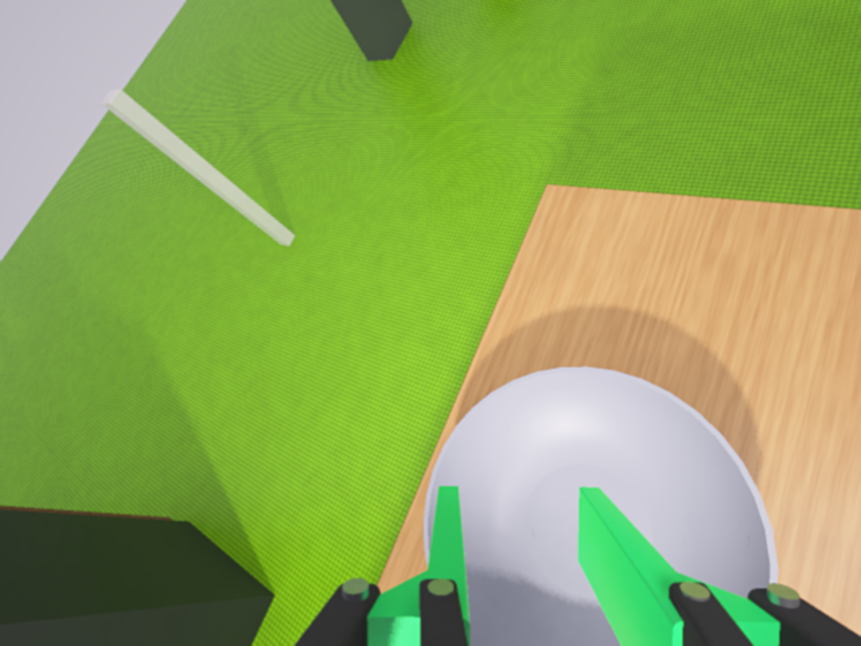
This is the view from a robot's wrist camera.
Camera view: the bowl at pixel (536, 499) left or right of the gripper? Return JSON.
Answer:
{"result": "right"}
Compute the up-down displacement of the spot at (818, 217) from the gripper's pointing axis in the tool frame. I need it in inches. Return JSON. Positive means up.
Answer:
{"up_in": 4.6}
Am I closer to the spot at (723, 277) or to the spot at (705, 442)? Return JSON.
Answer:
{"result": "spot at (705, 442)"}
